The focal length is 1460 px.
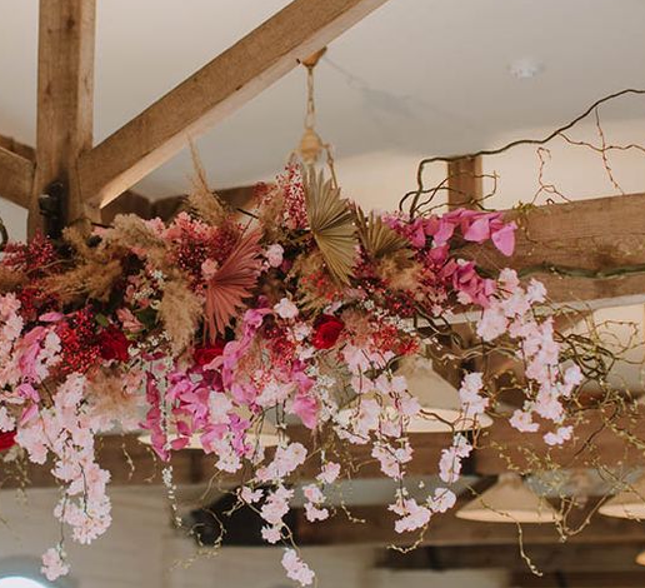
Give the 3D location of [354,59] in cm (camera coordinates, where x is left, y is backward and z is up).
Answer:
(-12, -537, 86)

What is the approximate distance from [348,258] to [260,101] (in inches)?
107

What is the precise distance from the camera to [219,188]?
22.2ft

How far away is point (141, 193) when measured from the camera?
666 centimetres

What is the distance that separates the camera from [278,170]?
654cm

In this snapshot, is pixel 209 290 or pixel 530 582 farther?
pixel 530 582

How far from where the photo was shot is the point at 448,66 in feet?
17.8

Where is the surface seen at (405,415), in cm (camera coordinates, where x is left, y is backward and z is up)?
(-19, -332, -28)

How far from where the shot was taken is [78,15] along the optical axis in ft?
13.6

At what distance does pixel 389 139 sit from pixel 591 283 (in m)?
2.63

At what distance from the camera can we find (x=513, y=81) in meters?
5.57

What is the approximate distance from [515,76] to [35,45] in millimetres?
1779

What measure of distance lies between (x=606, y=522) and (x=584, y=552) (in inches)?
96.4

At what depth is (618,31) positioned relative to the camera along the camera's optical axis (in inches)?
202

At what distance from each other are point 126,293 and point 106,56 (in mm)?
2155

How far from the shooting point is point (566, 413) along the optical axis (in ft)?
11.1

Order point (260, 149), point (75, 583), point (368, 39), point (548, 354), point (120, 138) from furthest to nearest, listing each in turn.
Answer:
point (75, 583), point (260, 149), point (368, 39), point (120, 138), point (548, 354)

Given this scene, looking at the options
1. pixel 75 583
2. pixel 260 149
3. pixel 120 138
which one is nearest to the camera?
pixel 120 138

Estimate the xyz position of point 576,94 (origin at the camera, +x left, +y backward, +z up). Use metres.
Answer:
(-0.99, -5.70, 0.77)

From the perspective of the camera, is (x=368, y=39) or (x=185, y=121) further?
(x=368, y=39)

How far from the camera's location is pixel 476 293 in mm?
3218

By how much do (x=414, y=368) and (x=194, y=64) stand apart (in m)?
2.19

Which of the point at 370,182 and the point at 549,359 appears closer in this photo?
the point at 549,359
